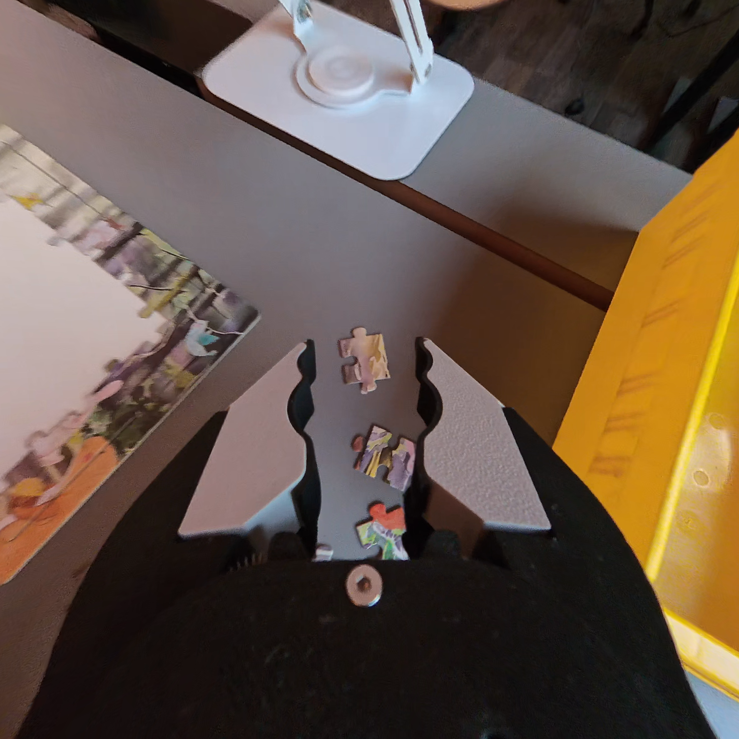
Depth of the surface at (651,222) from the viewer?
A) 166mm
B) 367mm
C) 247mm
C) 247mm
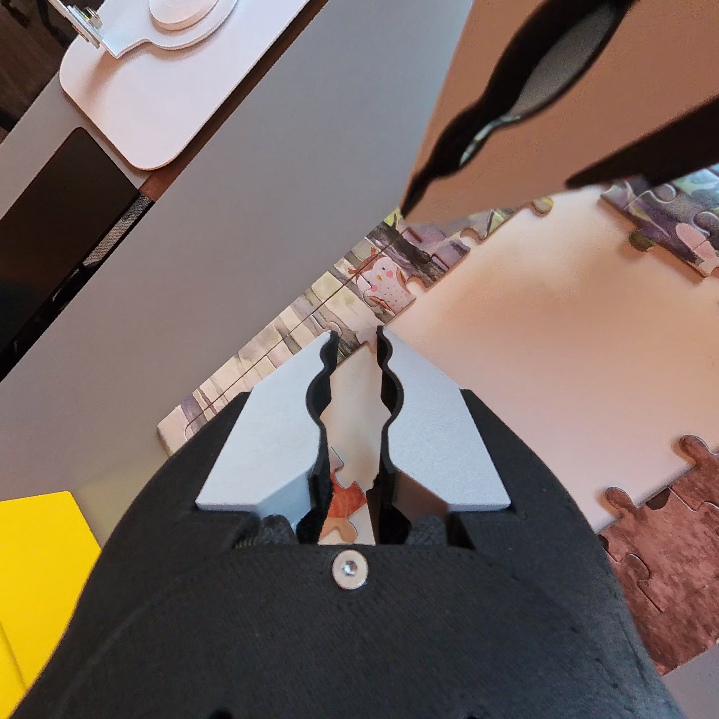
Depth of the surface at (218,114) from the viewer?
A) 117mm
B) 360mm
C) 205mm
C) 205mm
